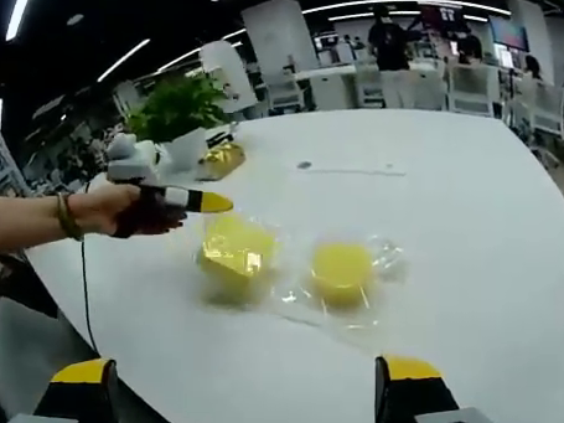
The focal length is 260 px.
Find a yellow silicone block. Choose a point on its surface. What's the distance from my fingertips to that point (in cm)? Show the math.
Where the fingertips would meet: pixel (266, 354), depth ≈ 12.8 cm
Yellow silicone block: pixel (343, 271), depth ≈ 29.9 cm
Forward = object depth - fingertip depth = 29.9 - 12.8 = 17.1 cm
Right of the fingertips ≈ 10.7 cm
Down from the fingertips ≈ -2.7 cm
Straight-line distance = sqrt(forward^2 + right^2 + down^2) = sqrt(17.1^2 + 10.7^2 + (-2.7)^2) = 20.4 cm
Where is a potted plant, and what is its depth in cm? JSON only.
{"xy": [181, 108], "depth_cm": 76.2}
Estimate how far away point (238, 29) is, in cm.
409.8
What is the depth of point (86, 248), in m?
0.707
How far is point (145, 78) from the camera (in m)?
4.457
